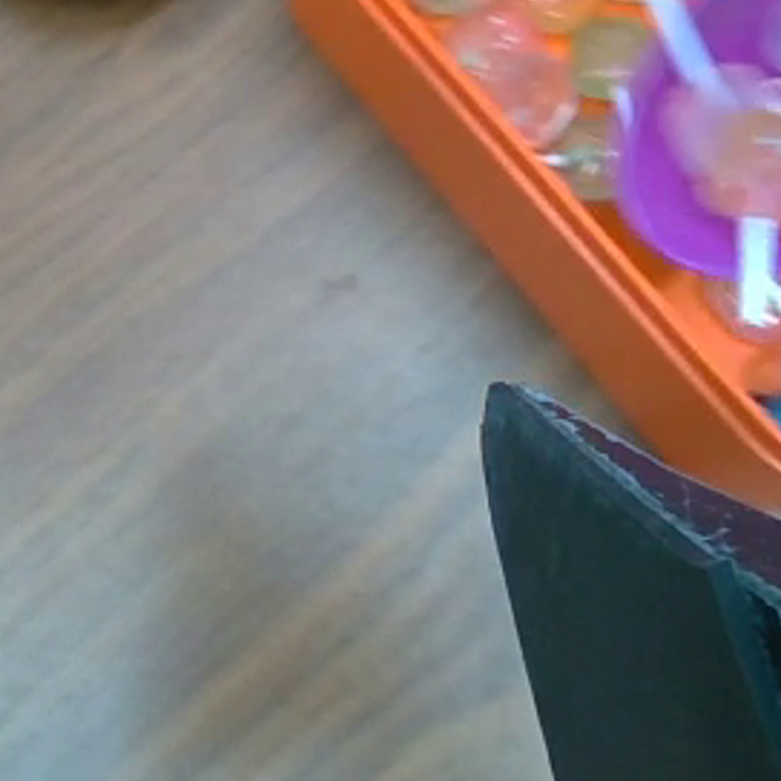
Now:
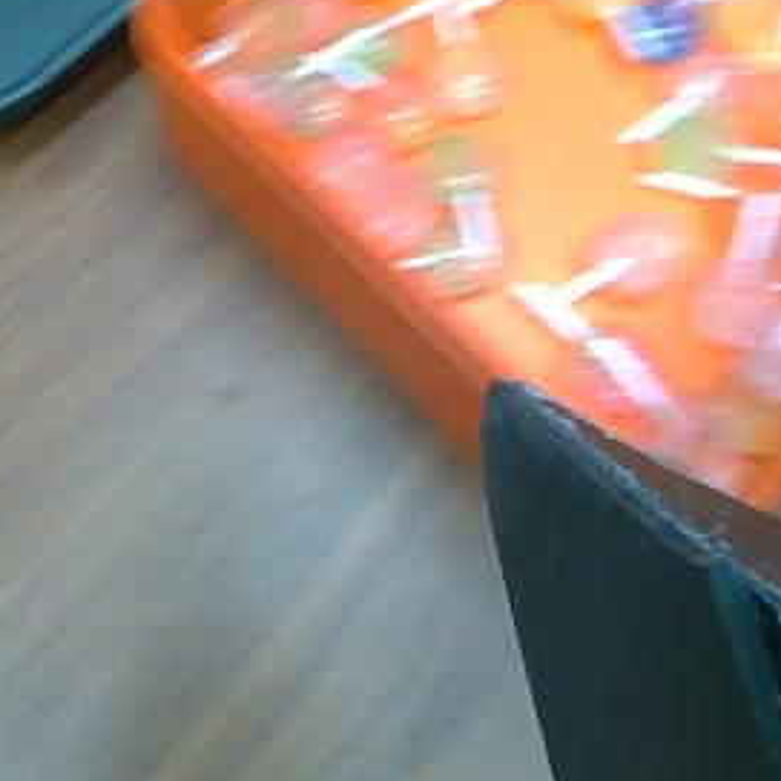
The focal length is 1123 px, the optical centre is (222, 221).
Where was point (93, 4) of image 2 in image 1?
out of view
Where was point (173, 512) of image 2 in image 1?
[270, 404]
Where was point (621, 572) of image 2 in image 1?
on the gripper
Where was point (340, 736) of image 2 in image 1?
[425, 652]
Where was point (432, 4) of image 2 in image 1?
out of view
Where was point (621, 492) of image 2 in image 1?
on the gripper
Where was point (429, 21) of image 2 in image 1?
out of view
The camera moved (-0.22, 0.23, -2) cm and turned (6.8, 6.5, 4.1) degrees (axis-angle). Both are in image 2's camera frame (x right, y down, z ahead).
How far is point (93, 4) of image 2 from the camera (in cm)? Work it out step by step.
Same point in image 1: out of view, so can't triangulate
Estimated depth ≈ 33.8 cm
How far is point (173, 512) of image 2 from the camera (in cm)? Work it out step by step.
Same point in image 1: (270, 404)
Lens distortion: small
Without the rotation = (270, 404) rotated by (-6.8, -6.5, -4.1) degrees = (160, 545)
Disparity in y = 545 - 512 = 33 px
Pixels from centre = 545 - 221 = 324 px
Depth = (focal length · move down - pixels from centre · move ahead) / disparity = (1123 · 0.23 - 324 · (-2)) / 33 = (258.29 - (-648)) / 33 = 906.29 / 33 = 27.5 cm
